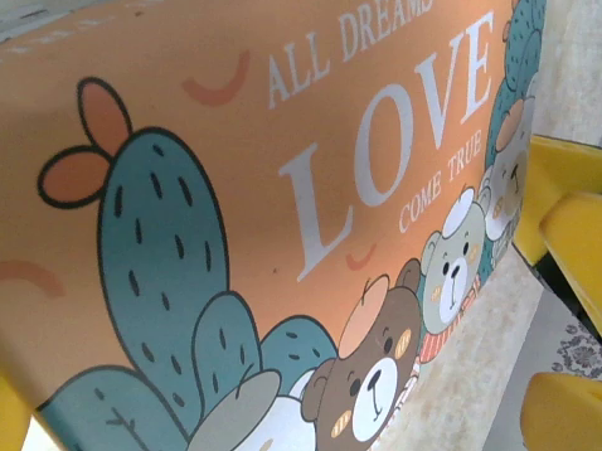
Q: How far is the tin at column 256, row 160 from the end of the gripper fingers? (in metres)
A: Around 0.046 m
